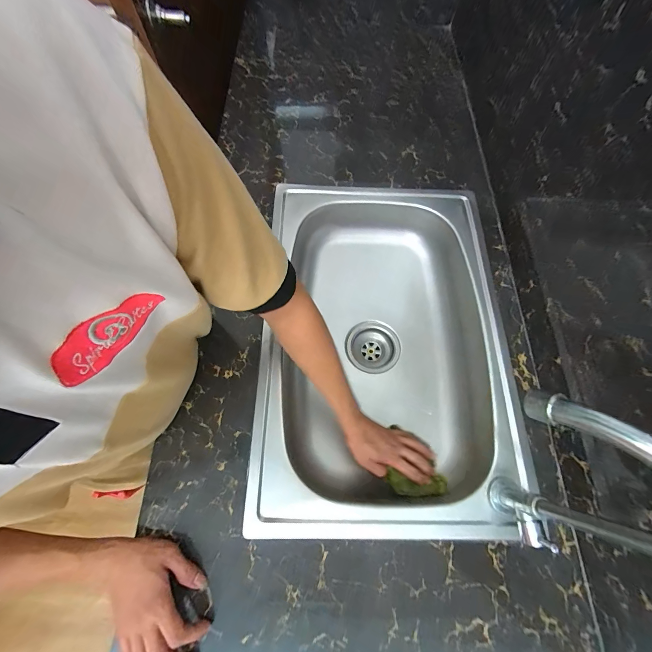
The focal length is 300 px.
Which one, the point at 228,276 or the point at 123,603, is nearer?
the point at 228,276

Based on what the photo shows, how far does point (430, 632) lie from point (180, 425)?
0.419m

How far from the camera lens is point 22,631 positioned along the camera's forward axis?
1023mm

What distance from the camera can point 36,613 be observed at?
3.395 feet

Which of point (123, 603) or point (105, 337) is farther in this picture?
point (123, 603)

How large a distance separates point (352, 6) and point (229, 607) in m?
1.430

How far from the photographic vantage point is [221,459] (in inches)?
17.06

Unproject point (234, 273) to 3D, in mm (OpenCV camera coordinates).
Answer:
(-81, -47, 269)

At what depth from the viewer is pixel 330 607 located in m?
0.376

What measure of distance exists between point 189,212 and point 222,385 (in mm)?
321

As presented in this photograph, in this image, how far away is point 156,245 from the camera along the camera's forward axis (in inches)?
7.77

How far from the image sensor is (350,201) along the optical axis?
0.616 m

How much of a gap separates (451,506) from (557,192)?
0.485 m

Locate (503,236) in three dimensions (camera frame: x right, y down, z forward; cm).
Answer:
(34.2, -17.3, 58.3)

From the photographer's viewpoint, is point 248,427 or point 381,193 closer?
point 248,427

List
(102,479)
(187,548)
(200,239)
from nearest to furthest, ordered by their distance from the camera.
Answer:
(200,239)
(187,548)
(102,479)

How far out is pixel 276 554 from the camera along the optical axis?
1.290 feet

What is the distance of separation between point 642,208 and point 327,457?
522mm

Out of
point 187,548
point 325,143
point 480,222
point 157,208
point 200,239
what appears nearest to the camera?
point 157,208

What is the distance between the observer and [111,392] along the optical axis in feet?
0.800

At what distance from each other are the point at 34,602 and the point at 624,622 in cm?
163.0

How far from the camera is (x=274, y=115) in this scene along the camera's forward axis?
722mm

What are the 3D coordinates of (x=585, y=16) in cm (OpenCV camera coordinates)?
(36.5, -43.5, 42.5)
